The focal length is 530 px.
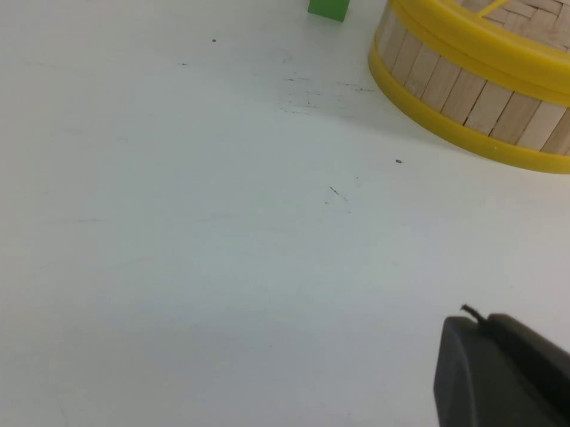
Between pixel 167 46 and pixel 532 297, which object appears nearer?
pixel 532 297

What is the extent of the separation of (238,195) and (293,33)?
0.712 ft

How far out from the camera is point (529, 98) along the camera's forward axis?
346 mm

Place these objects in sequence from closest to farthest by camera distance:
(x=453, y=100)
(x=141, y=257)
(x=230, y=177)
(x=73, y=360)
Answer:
(x=73, y=360)
(x=141, y=257)
(x=230, y=177)
(x=453, y=100)

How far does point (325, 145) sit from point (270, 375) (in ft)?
0.565

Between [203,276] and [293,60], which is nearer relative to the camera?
[203,276]

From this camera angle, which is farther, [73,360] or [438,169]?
[438,169]

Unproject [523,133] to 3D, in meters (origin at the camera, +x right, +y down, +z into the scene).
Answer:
(0.158, -0.053, 0.363)

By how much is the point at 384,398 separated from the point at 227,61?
0.271 meters

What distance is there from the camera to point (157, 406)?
0.650 ft

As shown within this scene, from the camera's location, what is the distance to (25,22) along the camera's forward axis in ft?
1.232

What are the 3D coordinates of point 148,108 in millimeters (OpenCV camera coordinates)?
(-85, -65, 333)

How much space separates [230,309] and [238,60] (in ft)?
0.749

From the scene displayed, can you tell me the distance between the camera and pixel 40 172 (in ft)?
0.894

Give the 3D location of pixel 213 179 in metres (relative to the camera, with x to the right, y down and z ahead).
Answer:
(-0.040, -0.019, 0.299)

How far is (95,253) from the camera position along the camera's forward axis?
24.3 cm

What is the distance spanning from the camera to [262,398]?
210 millimetres

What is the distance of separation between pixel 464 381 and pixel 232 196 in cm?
20.7

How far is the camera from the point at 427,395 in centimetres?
22.7

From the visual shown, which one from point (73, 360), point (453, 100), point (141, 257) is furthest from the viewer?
point (453, 100)

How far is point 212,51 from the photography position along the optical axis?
1.320ft

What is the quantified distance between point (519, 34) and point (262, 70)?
0.566 feet

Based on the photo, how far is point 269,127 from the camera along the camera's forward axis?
1.138ft
